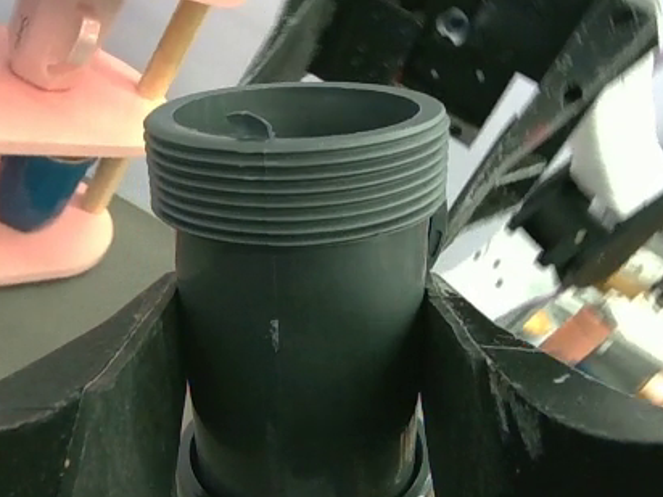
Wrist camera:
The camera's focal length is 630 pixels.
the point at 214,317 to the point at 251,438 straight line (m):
0.025
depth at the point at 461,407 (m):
0.107
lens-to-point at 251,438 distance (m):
0.120
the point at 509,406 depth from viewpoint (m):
0.084
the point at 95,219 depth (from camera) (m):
0.730
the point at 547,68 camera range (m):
0.269
